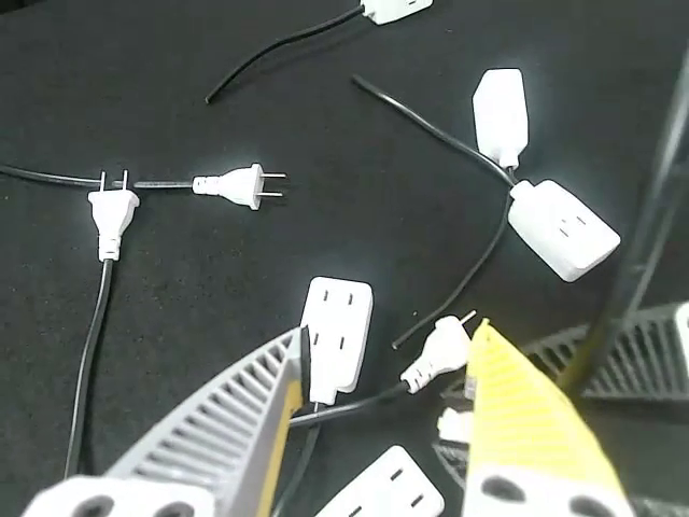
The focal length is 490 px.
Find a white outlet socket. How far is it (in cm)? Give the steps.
Pixel: (337, 333)
Opposite edges: (322, 403), (342, 280)
Apparent size = sqrt((342 - 322)**2 + (403 - 280)**2) = 125 px
True size ~ 5.6 cm
Depth = focal length * true size / apparent size = 490 * 5.6 / 125 = 22.0 cm
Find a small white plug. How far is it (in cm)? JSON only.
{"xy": [435, 355], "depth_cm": 22.1}
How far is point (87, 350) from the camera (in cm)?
23.7
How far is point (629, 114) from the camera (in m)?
0.305
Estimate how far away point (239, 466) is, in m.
0.082
